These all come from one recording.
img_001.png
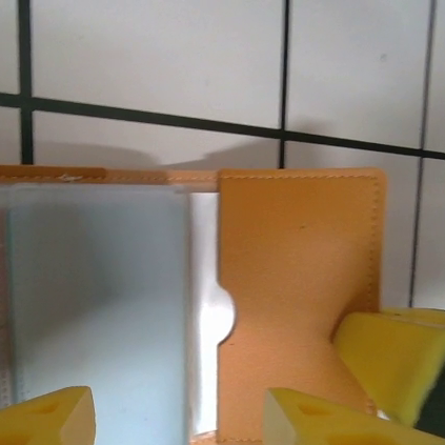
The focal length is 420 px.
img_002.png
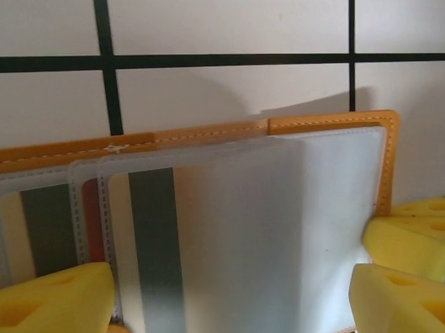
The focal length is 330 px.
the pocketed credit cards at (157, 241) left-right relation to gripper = Left.
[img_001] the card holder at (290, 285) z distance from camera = 149 millimeters.
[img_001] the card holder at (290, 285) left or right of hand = Right.
